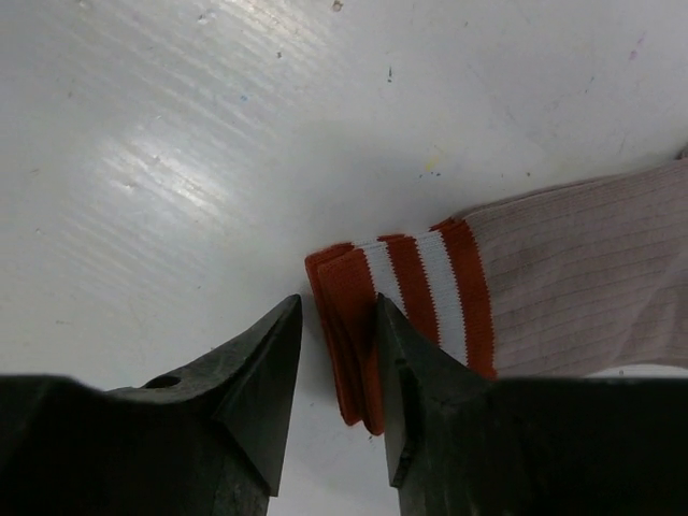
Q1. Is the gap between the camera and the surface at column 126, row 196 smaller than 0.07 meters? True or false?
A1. False.

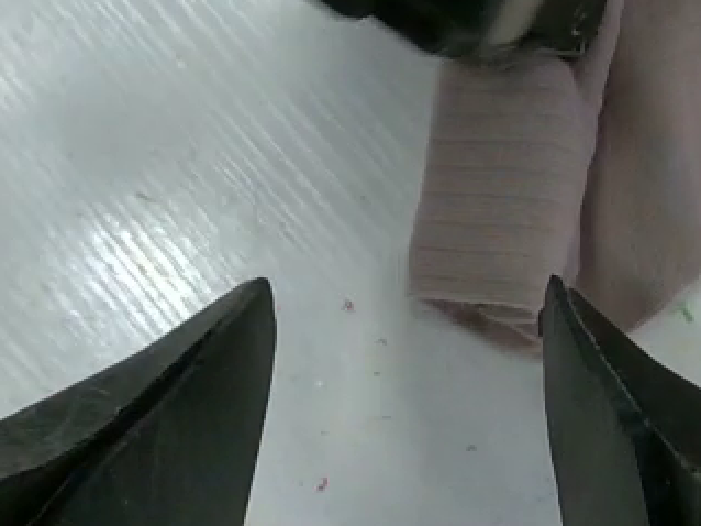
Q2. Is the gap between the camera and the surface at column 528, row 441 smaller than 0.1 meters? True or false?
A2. False.

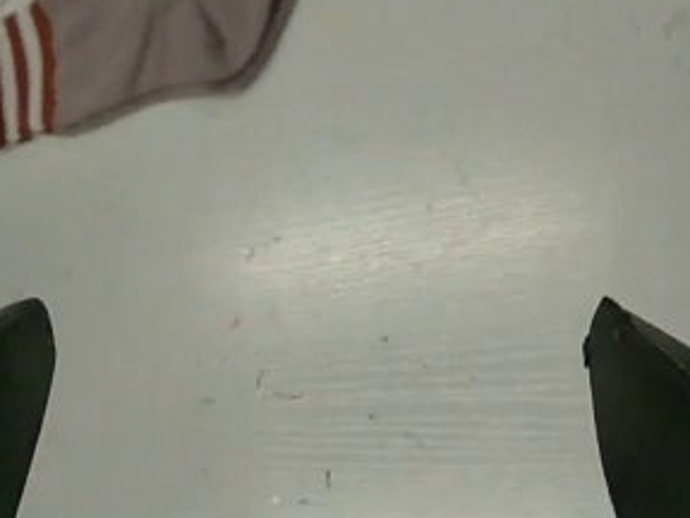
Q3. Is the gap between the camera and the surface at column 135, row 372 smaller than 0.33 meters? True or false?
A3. False.

